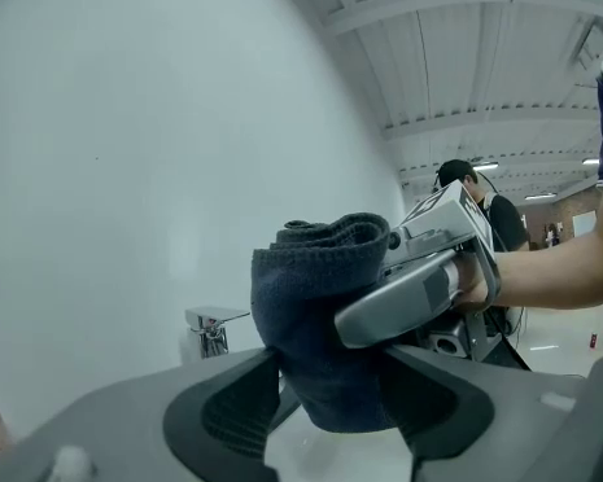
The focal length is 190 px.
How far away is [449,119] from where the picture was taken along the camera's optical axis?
6.502 ft

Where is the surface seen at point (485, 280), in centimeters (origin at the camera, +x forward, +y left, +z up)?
(11.0, -14.0, -2.9)

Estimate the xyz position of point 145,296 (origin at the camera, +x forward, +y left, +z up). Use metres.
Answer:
(0.230, 0.216, -0.071)

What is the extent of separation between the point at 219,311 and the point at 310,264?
216 mm

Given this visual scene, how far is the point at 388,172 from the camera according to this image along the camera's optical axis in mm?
2347

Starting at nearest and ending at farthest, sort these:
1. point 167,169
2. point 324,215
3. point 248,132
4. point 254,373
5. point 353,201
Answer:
point 254,373
point 167,169
point 248,132
point 324,215
point 353,201

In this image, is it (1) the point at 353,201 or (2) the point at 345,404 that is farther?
(1) the point at 353,201

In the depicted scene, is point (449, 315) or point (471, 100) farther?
point (471, 100)

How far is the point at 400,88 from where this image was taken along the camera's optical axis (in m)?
1.701

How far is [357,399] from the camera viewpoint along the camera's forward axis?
0.258 feet

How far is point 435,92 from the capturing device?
1641 mm

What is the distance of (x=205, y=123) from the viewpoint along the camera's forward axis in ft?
1.110

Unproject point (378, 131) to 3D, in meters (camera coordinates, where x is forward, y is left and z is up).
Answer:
(2.197, -0.931, 1.404)

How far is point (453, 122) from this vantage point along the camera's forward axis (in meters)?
1.954

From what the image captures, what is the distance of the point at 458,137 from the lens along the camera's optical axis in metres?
2.271

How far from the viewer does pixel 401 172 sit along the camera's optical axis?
3631 millimetres

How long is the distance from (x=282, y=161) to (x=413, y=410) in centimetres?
56.2

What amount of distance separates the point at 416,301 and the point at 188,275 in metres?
0.313

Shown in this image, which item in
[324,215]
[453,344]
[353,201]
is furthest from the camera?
[353,201]

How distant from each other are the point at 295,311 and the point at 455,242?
0.135 metres

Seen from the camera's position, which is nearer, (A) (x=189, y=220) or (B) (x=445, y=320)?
(B) (x=445, y=320)

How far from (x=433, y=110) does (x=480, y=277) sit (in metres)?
2.915

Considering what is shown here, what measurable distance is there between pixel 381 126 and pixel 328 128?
6.906 feet
